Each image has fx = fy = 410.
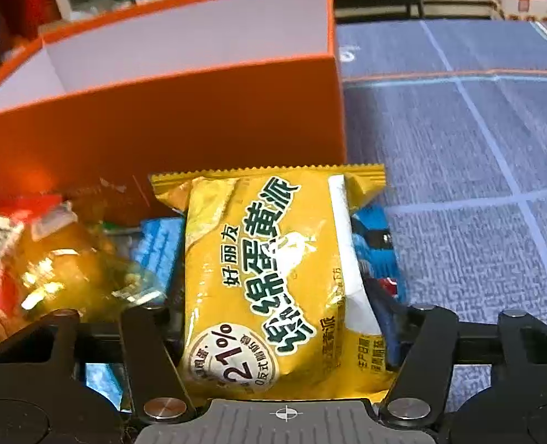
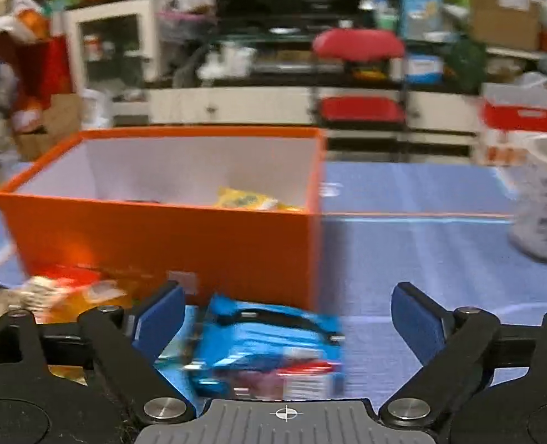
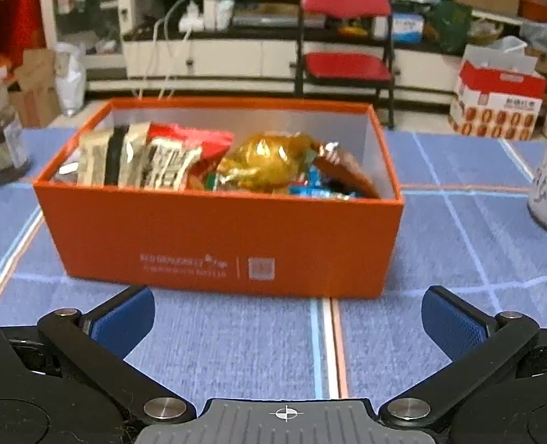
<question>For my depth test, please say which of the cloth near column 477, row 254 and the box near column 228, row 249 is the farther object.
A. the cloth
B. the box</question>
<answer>A</answer>
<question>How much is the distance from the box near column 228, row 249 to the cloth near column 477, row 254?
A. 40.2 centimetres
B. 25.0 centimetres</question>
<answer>B</answer>
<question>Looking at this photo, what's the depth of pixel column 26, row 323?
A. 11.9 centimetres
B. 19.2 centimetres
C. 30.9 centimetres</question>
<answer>C</answer>
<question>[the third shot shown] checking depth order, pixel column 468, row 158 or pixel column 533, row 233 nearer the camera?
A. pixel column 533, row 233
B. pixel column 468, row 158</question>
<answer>A</answer>
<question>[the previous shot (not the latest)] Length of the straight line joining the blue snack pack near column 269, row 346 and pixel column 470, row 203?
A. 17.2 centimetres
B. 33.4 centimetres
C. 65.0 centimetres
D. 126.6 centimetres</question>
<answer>B</answer>
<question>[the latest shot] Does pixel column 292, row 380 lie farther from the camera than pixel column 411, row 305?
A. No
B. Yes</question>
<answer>A</answer>
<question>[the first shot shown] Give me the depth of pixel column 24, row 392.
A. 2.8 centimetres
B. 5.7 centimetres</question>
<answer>B</answer>
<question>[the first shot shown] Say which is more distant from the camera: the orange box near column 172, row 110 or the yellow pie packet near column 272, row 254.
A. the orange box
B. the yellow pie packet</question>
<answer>A</answer>
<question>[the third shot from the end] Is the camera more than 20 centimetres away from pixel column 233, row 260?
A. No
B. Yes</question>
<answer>A</answer>
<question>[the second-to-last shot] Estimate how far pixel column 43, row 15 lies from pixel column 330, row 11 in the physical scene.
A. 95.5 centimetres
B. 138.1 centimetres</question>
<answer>B</answer>
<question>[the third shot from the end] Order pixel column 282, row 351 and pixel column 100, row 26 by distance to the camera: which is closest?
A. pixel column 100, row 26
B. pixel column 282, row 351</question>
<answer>B</answer>
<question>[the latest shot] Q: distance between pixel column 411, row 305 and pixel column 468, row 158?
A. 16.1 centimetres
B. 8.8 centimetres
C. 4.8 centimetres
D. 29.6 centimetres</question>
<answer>D</answer>
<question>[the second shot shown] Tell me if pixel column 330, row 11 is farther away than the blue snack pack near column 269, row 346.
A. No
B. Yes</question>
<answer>B</answer>
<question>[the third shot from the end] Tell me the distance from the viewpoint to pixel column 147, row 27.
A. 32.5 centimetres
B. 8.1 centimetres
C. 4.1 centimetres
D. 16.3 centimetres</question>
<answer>A</answer>
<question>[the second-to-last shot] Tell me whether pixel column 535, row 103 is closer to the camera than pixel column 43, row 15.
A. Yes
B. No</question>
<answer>A</answer>
